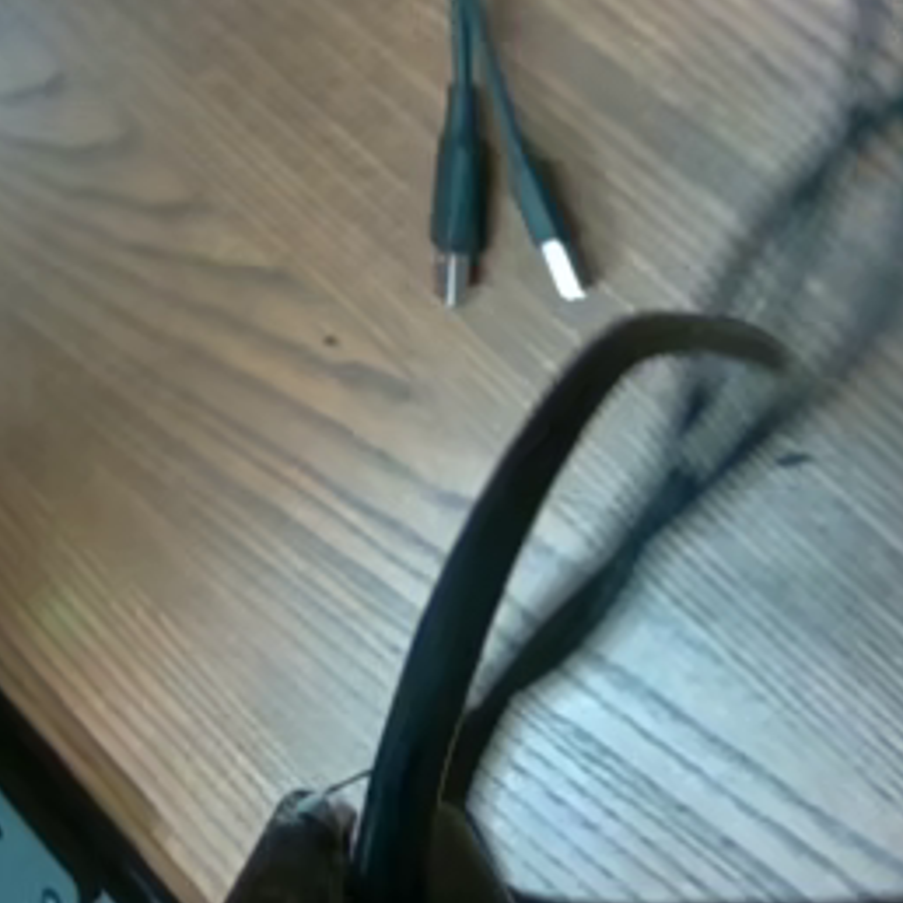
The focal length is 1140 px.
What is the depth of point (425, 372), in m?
0.28
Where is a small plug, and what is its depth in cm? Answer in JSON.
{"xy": [460, 166], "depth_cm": 26.2}
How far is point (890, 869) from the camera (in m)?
0.25
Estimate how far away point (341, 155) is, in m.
0.28
